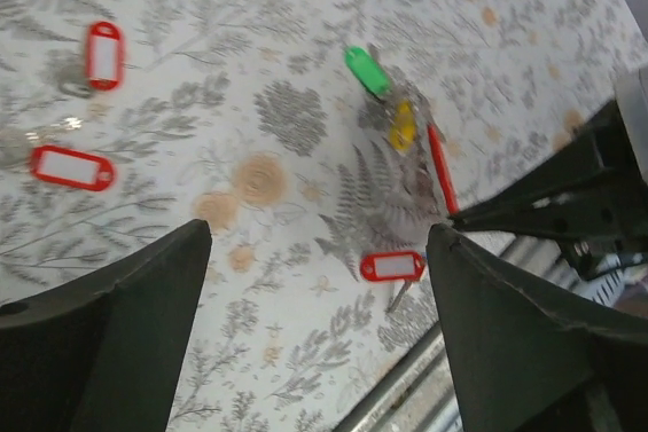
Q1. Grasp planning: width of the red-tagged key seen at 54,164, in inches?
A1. Approx. 0.8 in.

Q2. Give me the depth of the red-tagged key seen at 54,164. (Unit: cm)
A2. Approx. 26.8 cm.

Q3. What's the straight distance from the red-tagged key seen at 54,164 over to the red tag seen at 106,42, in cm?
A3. Approx. 8.8 cm.

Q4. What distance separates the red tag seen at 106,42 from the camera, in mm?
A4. Approx. 294 mm.

